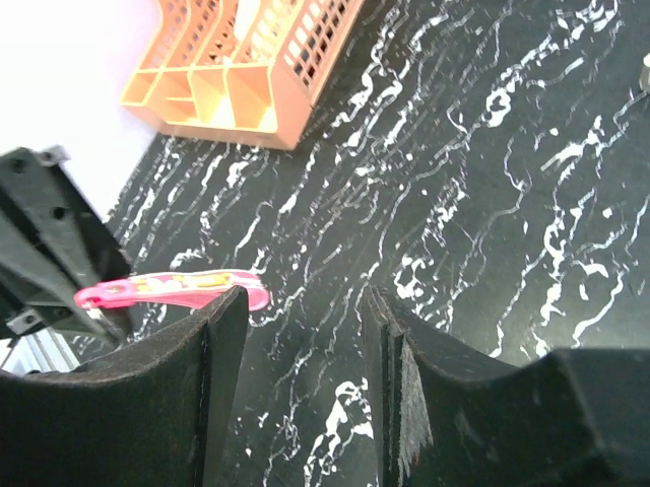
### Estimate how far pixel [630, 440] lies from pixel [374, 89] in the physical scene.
~50.5 cm.

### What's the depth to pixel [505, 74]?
~40.4 cm.

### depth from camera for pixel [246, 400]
~42.2 cm.

